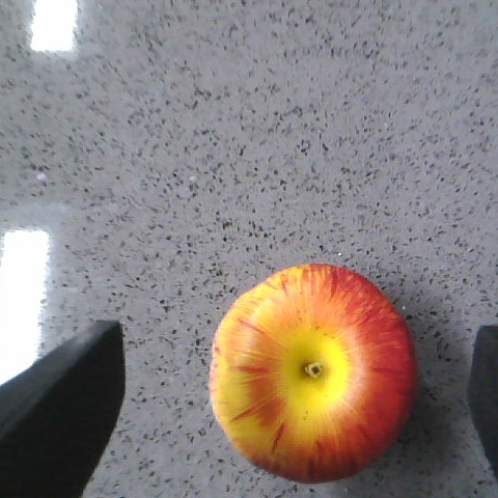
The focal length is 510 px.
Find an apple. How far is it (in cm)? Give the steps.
Position in the image: (313, 367)
Edges: (255, 287), (371, 462)
Size in the image = √((371 - 255)² + (462 - 287)²) = 210 px
Actual size ≈ 6.5 cm
Depth = focal length · actual size / size in the image = 510 · 6.5 / 210 = 15.8 cm
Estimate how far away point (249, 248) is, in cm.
23.5
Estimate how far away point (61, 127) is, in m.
0.25
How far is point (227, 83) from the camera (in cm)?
26.0
